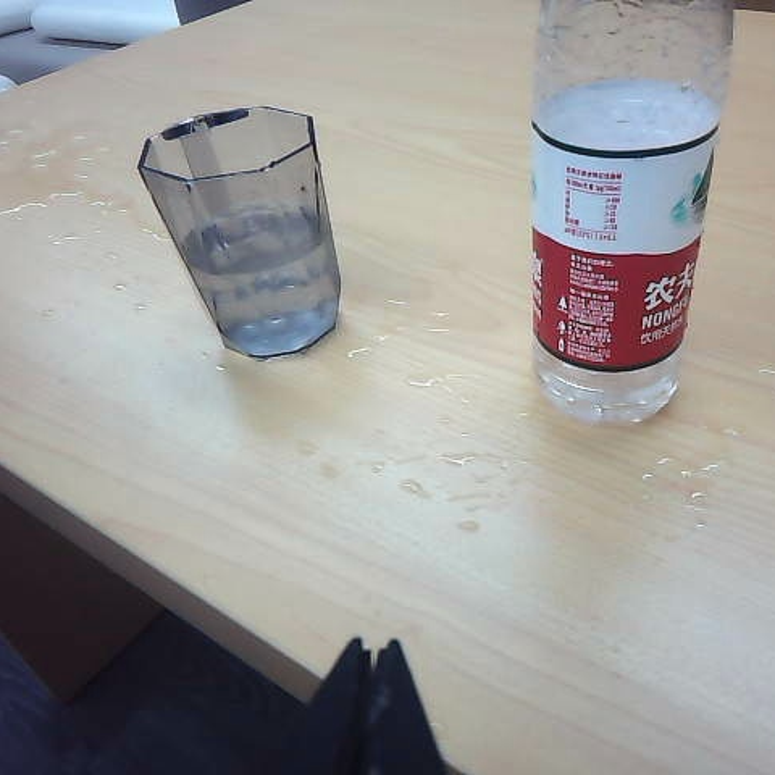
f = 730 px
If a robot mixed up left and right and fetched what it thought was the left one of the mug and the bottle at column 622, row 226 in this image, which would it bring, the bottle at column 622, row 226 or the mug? the bottle
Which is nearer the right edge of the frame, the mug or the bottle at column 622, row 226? the bottle
